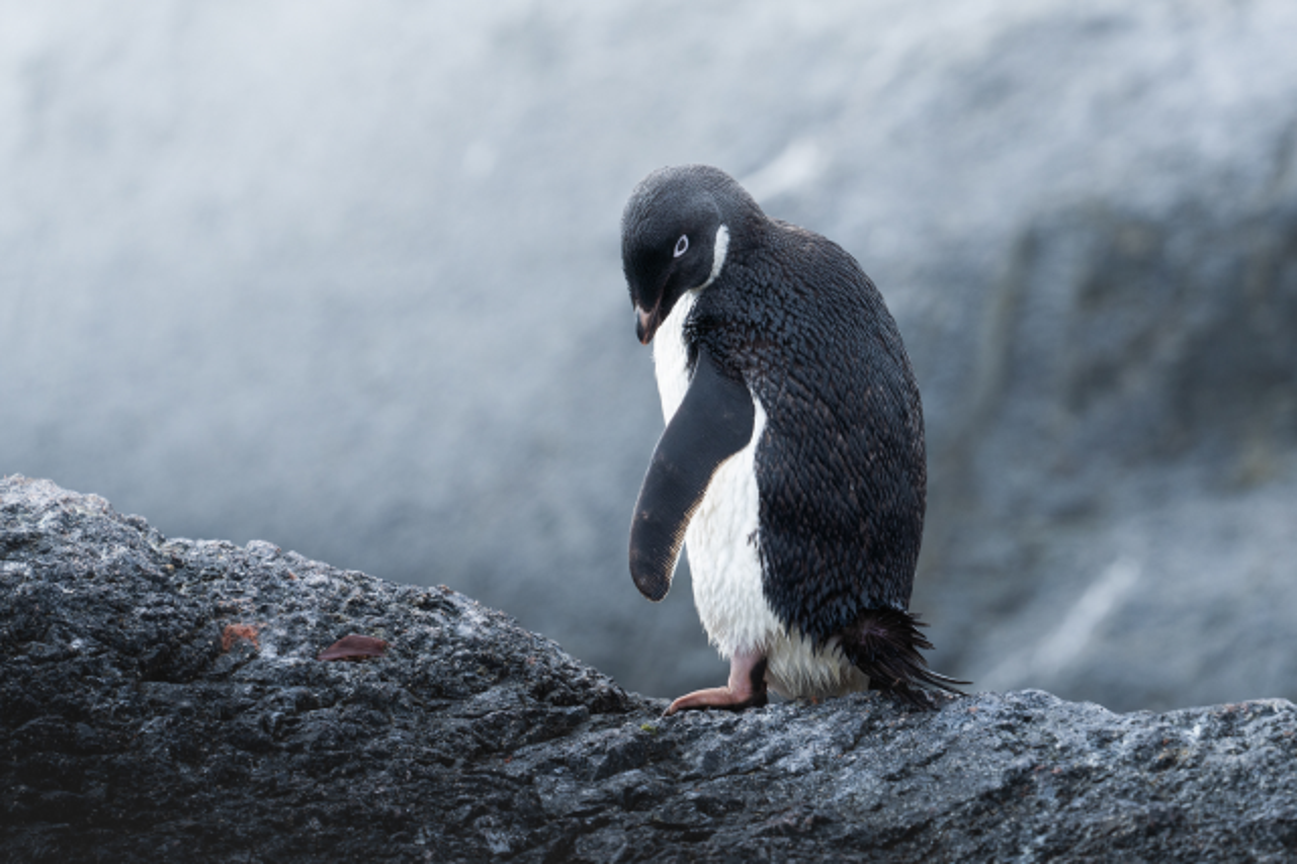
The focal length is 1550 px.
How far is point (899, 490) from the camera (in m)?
1.35
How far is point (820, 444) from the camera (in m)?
1.32
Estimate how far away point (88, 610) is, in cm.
121.7
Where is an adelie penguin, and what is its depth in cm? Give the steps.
Position in the image: (775, 446)
Edges: (707, 166), (836, 693)
Size in pixels = sqrt((836 - 707)^2 + (693 - 166)^2) = 543 px
Real size ≈ 47.0 cm
Distance from the camera = focal length * real size / size in pixels = 1550 * 47.0 / 543 = 134.2 cm
